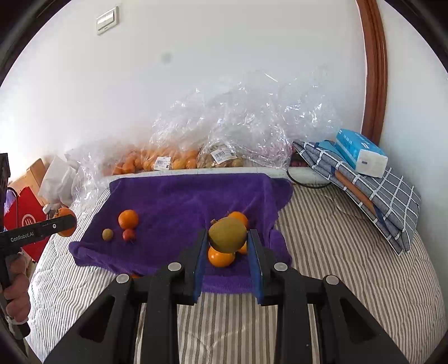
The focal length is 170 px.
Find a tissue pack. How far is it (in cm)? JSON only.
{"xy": [366, 158], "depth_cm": 26.7}
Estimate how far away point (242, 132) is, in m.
0.37
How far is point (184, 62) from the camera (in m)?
0.35
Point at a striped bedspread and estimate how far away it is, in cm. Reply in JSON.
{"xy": [329, 235], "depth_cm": 23.6}
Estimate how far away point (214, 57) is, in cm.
34.6
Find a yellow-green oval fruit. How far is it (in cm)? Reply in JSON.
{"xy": [227, 234], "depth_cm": 11.1}
